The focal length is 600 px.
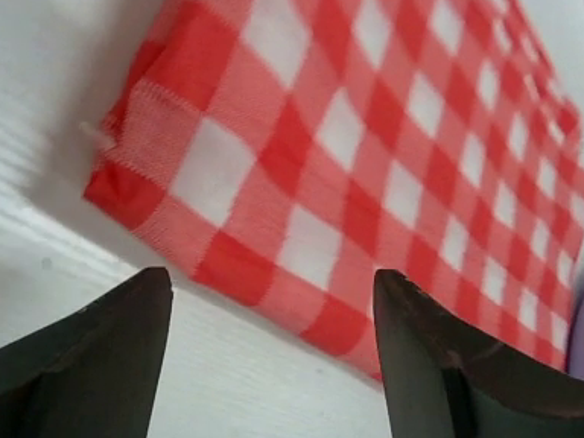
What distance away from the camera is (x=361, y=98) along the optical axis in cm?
26.8

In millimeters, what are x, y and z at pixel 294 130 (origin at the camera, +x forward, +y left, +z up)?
(221, -1, 33)

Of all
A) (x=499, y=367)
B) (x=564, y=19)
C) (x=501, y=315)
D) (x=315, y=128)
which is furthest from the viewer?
(x=564, y=19)

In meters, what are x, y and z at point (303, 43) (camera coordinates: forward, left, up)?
(0.218, -0.004, 0.064)

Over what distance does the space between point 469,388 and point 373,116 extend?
8.48 inches

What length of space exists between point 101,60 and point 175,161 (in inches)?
1.76

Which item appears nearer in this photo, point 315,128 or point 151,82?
point 151,82

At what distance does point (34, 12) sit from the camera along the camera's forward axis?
172mm

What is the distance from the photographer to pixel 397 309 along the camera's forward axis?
4.62 inches

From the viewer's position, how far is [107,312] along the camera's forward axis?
0.11m

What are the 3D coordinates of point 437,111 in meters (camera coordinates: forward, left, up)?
(0.329, -0.081, 0.060)

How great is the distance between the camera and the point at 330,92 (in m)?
0.24

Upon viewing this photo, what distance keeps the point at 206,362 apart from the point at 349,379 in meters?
0.10

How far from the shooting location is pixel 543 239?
1.497 ft

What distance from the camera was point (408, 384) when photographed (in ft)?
0.35

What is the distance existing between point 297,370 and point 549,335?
0.924 feet

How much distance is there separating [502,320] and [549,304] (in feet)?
0.31

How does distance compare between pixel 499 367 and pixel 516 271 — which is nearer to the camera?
pixel 499 367

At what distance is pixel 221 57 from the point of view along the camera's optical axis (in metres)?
0.18

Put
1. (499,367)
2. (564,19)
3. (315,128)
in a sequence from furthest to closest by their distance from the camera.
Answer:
(564,19) > (315,128) > (499,367)

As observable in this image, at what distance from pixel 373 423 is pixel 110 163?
211 millimetres

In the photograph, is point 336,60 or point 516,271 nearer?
point 336,60

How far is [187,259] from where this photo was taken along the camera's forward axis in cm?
19.1
